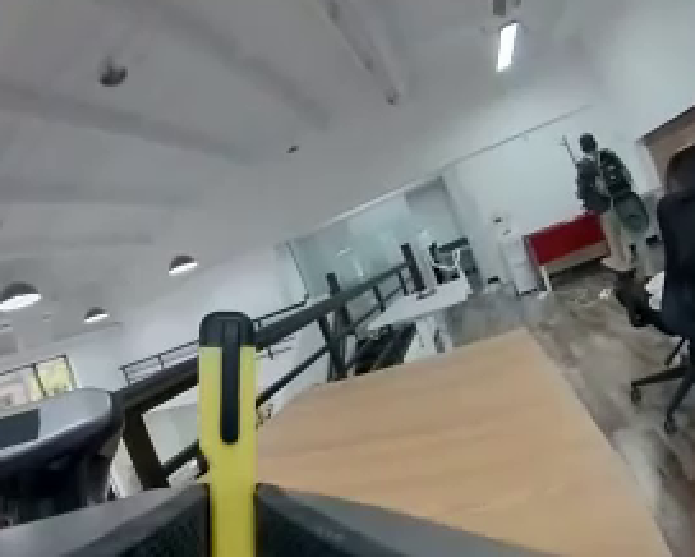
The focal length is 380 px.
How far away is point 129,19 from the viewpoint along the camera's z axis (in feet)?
7.316

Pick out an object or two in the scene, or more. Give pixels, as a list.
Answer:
- knife [231, 484]

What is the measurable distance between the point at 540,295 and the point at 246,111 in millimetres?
4075

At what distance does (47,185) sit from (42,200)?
200 mm

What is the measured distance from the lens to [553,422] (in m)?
0.608

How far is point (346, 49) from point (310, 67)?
0.470 meters

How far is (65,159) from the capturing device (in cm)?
329.6

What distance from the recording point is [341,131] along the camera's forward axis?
585.4 cm

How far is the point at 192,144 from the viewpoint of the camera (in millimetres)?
4472

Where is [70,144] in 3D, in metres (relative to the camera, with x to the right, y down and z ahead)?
(-2.717, -1.434, 3.137)

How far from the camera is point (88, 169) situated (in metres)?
3.723

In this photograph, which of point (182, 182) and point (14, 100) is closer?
point (14, 100)

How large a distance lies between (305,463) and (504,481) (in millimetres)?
441

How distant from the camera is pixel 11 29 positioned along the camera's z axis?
742 millimetres

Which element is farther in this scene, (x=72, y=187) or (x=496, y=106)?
(x=496, y=106)

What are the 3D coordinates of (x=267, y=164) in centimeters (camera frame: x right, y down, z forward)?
(-129.1, -192.9, 630.2)

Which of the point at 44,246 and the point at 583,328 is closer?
the point at 583,328

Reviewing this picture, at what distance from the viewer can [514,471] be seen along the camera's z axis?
0.527m
